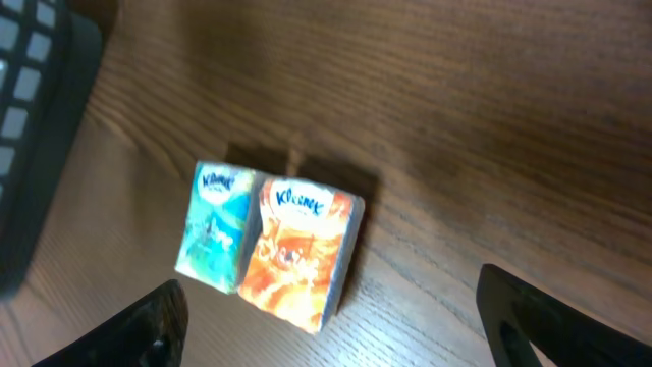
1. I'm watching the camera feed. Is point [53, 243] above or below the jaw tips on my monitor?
In the photo, point [53, 243] is above the jaw tips.
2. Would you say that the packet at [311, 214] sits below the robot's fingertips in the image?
No.
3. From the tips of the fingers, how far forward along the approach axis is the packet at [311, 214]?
7.5 centimetres from the fingertips.
